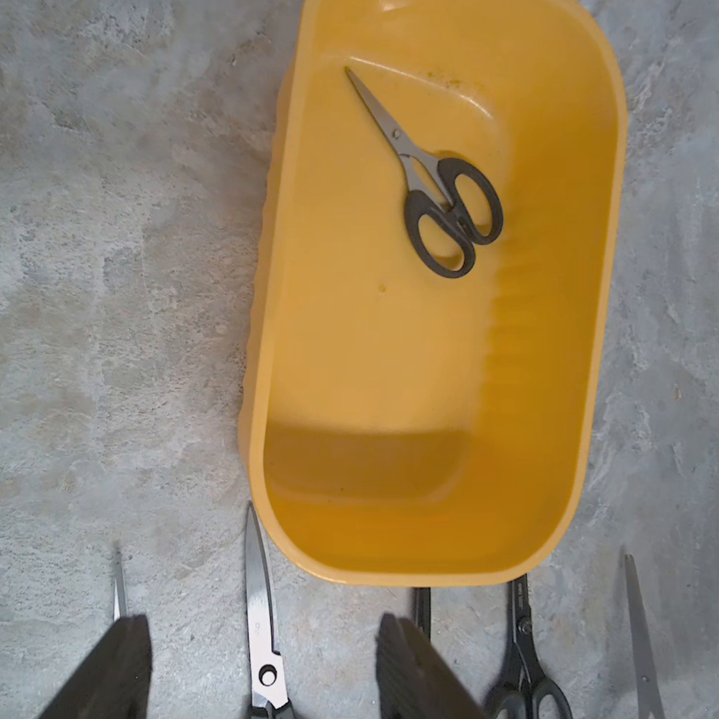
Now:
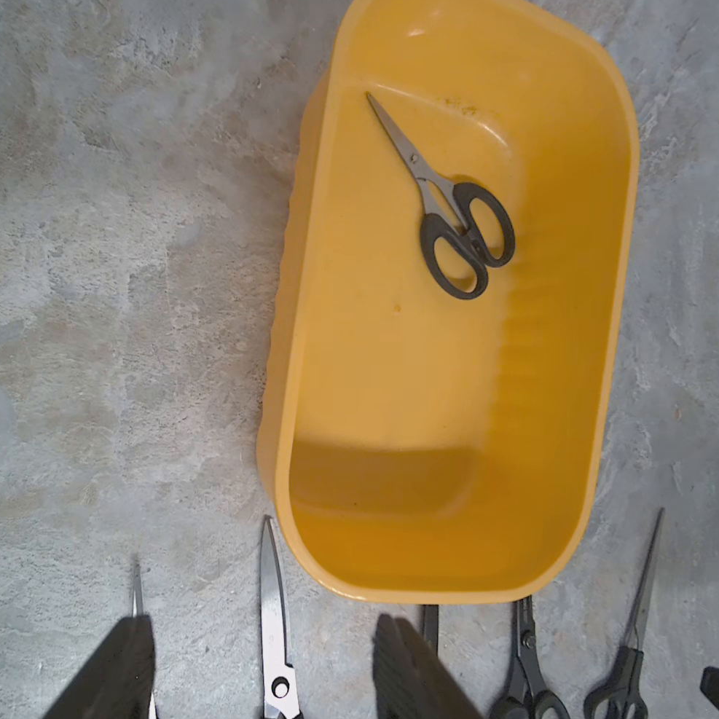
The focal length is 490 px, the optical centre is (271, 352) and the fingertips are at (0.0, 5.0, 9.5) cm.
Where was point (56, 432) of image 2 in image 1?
[32, 419]
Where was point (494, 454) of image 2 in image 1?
[485, 436]
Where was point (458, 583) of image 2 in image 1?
[449, 566]
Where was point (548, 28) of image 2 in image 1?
out of view
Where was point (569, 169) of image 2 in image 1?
[556, 141]
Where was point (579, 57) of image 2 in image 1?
[564, 24]
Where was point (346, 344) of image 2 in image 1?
[329, 326]
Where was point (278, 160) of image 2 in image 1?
[255, 138]
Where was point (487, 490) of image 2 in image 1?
[478, 473]
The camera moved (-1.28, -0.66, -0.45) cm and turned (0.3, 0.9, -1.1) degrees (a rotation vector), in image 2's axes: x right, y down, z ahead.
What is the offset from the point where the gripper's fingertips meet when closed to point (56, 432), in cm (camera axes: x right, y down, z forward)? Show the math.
Match in image 1: (32, 419)
Lens distortion: small
With the camera's turn undone = (32, 419) rotated by (-0.3, -0.9, 1.1) degrees = (21, 417)
Shift in x = 21 - 56 = -35 px
Pixels from centre = 21 - 271 = -250 px
Depth = (focal length × move right - pixels from centre × move ahead) / shift = (490 × (-1.28) - (-250) × (-0.45)) / (-35) = (-627.2 - 112.5) / (-35) = -739.7 / (-35) = 21.1 cm
Right of the camera ≈ -9.2 cm
Down from the camera ≈ 3.2 cm
Offset = (right, down, depth) - fingertips = (-9.2, 3.2, 21.1) - (0.0, 5.0, 9.5) = (-9.2, -1.8, 11.6) cm
If I closed now, would that point be between the fingertips? no
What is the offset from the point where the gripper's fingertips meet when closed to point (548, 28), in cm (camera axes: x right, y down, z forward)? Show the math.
Match in image 1: out of view, so can't triangulate
Depth by eye ≈ 21.3 cm
Right of the camera ≈ 12.1 cm
Down from the camera ≈ -13.2 cm
Offset = (right, down, depth) - fingertips = (12.1, -13.2, 21.3) - (0.0, 5.0, 9.5) = (12.1, -18.2, 11.8) cm
If I closed now, would that point be between the fingertips? no
